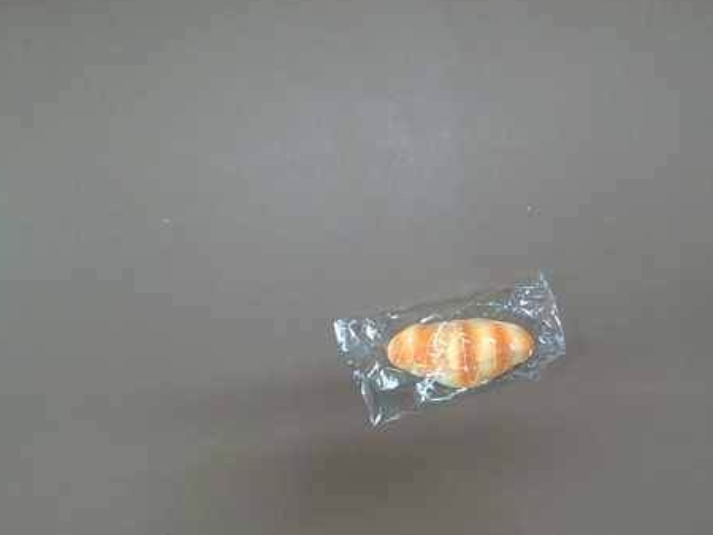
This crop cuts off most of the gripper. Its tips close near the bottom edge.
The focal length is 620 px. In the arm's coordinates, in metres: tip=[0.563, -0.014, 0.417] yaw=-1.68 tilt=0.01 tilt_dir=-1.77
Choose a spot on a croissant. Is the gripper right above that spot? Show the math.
Croissant: pixel (463, 353)
Where the gripper would land: (374, 307)
Error right in the image ≈ 0.080 m
Error up in the image ≈ -0.038 m
Image right, in the arm's axes = (cos(yaw), sin(yaw)) = (cos(-1.68), sin(-1.68)) = (-0.109, -0.994)
Image up, in the arm's axes = (-sin(yaw), cos(yaw)) = (0.994, -0.109)
Move = error right * image right + error up * image up = 0.080 * (-0.109, -0.994) + (-0.038) * (0.994, -0.109) = (-0.046, -0.075) m
New position = tip + move = (0.563, -0.014) + (-0.046, -0.075) = (0.517, -0.089) m
Distance to move = sqrt((-0.046)^2 + (-0.075)^2) = 0.088 m
Lined up (within 0.02 m)? 0.088 >= 0.02, so no
